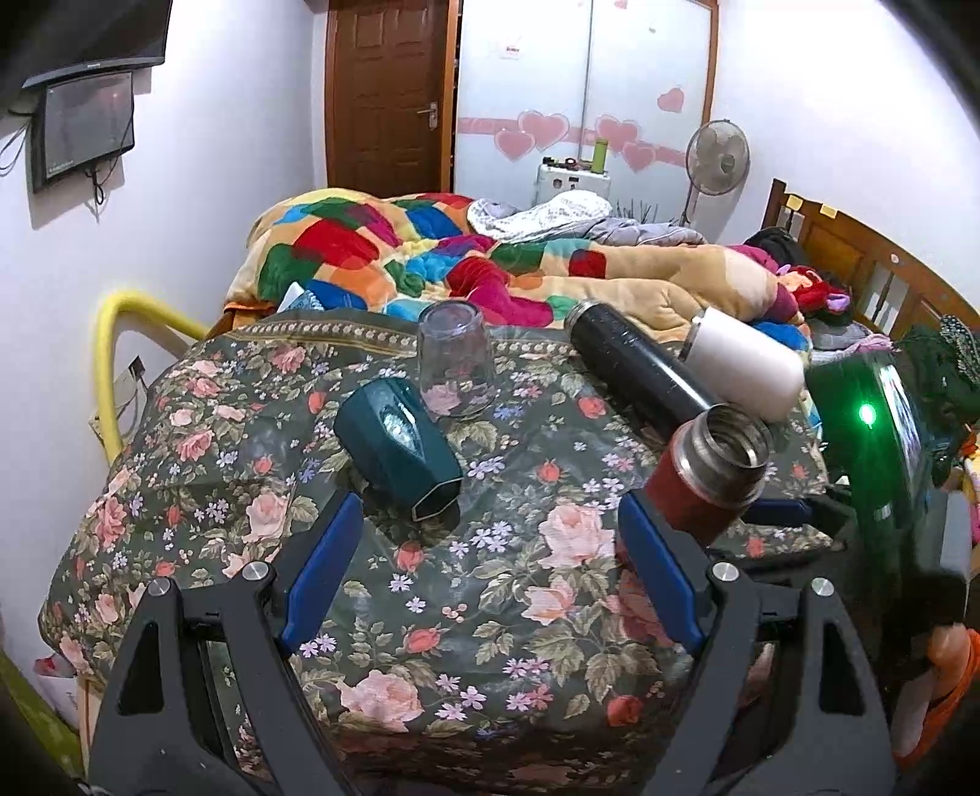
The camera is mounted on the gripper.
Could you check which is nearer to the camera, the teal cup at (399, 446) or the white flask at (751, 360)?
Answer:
The teal cup.
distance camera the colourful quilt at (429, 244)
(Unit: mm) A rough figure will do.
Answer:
844 mm.
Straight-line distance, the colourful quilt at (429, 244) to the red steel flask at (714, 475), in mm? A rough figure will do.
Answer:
838 mm.
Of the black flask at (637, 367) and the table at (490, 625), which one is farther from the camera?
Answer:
The black flask.
